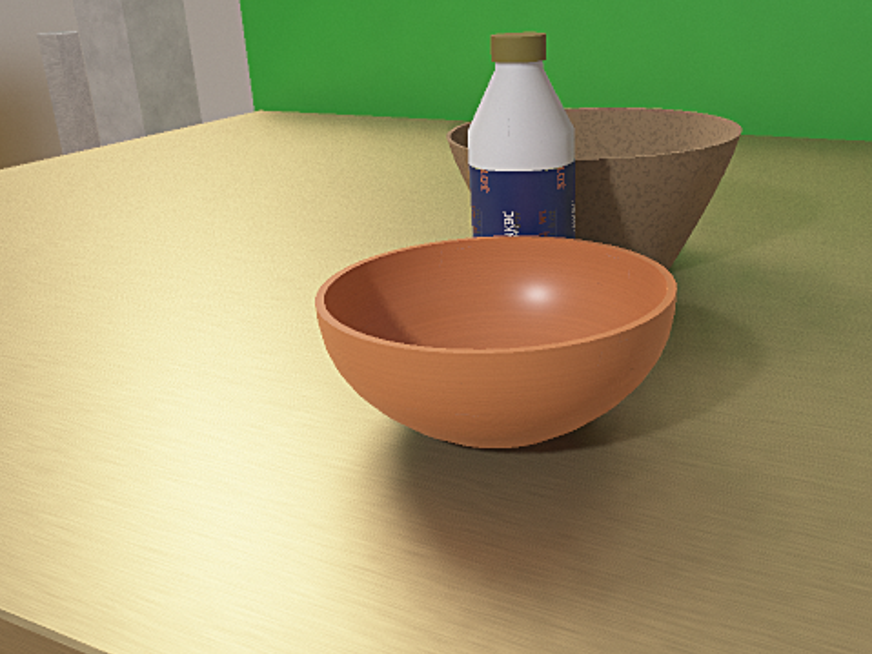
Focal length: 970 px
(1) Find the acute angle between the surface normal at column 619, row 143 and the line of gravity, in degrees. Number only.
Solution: 68
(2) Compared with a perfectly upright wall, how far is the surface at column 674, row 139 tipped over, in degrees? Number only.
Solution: 21
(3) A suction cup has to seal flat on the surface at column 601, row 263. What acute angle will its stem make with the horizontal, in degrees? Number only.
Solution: 5
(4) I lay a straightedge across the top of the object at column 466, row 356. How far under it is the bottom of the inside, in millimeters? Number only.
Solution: 59
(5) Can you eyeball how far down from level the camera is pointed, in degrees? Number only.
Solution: 21
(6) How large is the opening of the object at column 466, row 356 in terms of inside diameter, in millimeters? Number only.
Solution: 157
